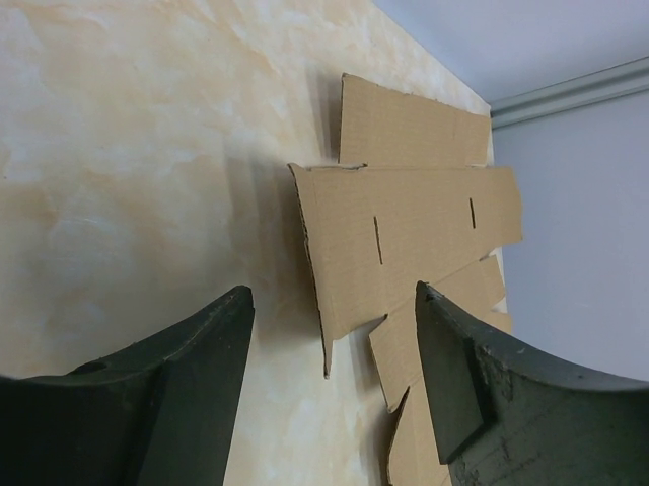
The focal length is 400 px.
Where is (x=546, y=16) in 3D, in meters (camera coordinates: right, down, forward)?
(0.172, -0.180, 0.310)

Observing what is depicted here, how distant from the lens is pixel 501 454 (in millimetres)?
72

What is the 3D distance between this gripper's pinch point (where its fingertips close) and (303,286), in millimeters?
44

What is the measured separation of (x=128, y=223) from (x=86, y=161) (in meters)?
0.022

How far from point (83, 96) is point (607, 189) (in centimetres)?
49.5

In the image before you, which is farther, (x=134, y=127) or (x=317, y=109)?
(x=317, y=109)

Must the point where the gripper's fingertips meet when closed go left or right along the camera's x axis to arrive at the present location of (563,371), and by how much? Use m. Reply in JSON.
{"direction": "right", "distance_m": 0.040}

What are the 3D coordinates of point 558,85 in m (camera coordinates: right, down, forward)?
(0.257, -0.178, 0.440)

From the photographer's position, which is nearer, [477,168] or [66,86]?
[66,86]

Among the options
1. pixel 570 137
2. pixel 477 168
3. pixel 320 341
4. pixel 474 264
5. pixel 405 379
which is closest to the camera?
pixel 320 341

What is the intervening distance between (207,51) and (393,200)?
0.484 ft

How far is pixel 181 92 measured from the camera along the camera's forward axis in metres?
0.148

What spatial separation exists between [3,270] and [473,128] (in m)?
0.358

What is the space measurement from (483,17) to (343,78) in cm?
18.8

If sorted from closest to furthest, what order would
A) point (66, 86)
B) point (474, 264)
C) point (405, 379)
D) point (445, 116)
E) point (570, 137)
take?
point (66, 86) → point (405, 379) → point (445, 116) → point (474, 264) → point (570, 137)

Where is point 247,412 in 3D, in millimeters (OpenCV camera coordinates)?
(-33, 69, 160)

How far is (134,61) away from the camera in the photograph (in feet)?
0.443

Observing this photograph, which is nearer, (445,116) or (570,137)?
(445,116)

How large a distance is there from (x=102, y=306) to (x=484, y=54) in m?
0.381

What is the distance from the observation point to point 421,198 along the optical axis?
11.62 inches

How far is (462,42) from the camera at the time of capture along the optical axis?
0.344m

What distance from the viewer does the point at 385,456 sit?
234mm

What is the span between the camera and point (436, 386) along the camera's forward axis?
11.6 cm

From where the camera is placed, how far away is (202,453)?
94mm

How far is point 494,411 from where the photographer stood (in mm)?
75

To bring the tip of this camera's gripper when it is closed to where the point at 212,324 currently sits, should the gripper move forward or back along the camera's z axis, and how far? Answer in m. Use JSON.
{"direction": "back", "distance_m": 0.046}

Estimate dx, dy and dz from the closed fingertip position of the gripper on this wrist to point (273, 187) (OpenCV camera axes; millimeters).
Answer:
(-27, -45, 31)
